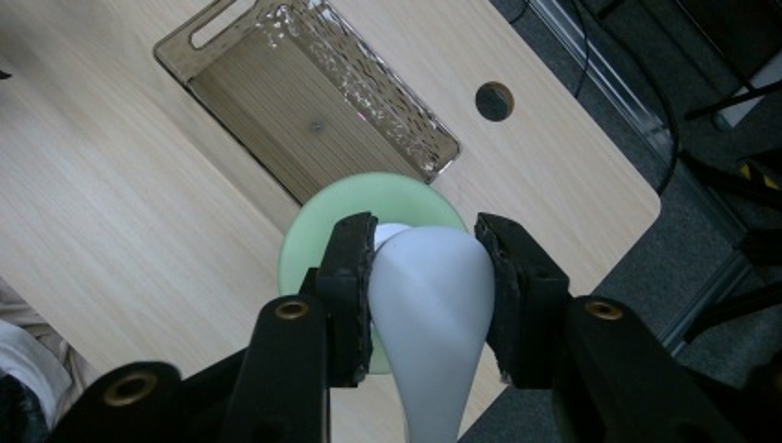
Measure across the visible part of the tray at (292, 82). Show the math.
Physical size: about 16.8 cm
Edge pixels: (252, 155), (364, 42)
Size in the image = sqrt((364 - 252)^2 + (155 - 42)^2) = 159 px
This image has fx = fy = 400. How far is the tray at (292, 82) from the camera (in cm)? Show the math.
Distance from the camera = focal length * physical size / size in the image = 400 * 16.8 / 159 = 42.3 cm
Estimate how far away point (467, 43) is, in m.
0.484
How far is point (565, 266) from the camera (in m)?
0.479
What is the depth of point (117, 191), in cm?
41.3
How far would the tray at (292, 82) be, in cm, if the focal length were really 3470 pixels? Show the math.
Distance from the camera = focal length * physical size / size in the image = 3470 * 16.8 / 159 = 366.6 cm
